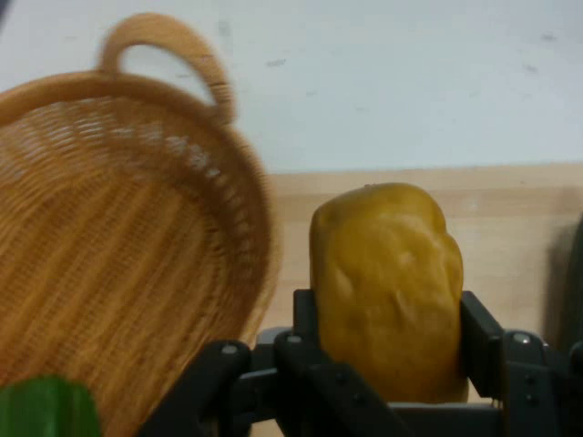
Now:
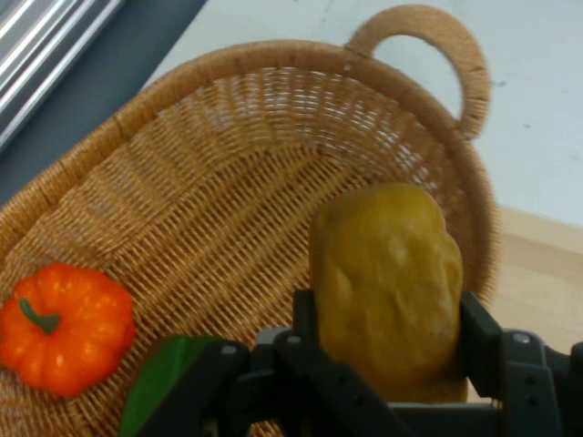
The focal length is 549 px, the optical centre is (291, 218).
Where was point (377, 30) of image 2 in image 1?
[115, 48]
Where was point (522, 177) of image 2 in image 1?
[316, 139]
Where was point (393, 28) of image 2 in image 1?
[122, 42]
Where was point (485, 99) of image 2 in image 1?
[225, 83]
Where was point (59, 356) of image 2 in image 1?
out of view
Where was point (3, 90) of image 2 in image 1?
out of view
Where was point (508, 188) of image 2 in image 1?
[306, 152]
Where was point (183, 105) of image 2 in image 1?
out of view
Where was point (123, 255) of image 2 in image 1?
out of view
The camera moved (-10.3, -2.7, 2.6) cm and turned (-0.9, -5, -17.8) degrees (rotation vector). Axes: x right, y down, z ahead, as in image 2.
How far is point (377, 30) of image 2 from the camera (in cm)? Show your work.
In image 1: (115, 48)
Lens distortion: small
Without the rotation = (115, 48) rotated by (0.9, 5, 17.8) degrees = (225, 4)
Disparity in x = 225 - 377 = -152 px
Pixels from centre = 225 - 291 = -66 px
Depth = (focal length * move right - pixels from centre * move ahead) / disparity = (549 * (-10.3) - (-66) * 2.6) / (-152) = (-5654.7 - (-171.6)) / (-152) = -5483.1 / (-152) = 36.1 cm
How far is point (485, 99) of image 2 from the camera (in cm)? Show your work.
In image 1: (225, 83)
Lens distortion: small
Without the rotation = (225, 83) rotated by (0.9, 5, 17.8) degrees = (318, 68)
Disparity in x = 318 - 485 = -167 px
Pixels from centre = 318 - 291 = 27 px
Depth = (focal length * move right - pixels from centre * move ahead) / disparity = (549 * (-10.3) - 27 * 2.6) / (-167) = (-5654.7 - 70.2) / (-167) = -5724.9 / (-167) = 34.3 cm
